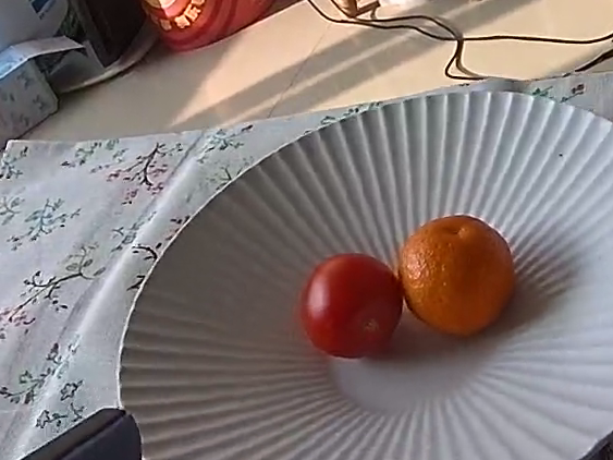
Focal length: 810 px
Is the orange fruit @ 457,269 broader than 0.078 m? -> no
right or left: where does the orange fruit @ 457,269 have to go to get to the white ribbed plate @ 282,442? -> left
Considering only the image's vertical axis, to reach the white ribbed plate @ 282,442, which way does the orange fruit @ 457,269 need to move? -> down
